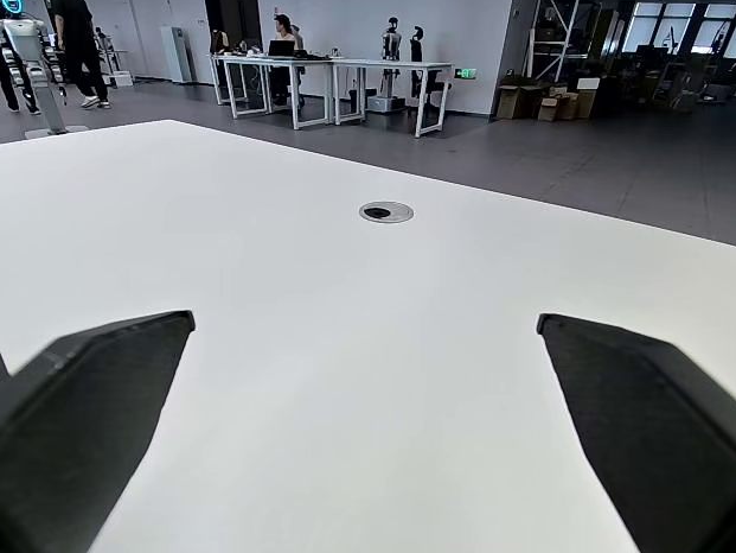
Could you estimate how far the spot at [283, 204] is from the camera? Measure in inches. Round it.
16 in

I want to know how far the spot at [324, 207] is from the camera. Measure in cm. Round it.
41 cm

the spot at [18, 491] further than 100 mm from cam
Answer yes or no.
no

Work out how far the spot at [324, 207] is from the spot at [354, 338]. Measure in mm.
224 mm

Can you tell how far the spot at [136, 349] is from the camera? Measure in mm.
75 mm

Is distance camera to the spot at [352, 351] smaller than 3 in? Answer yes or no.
no

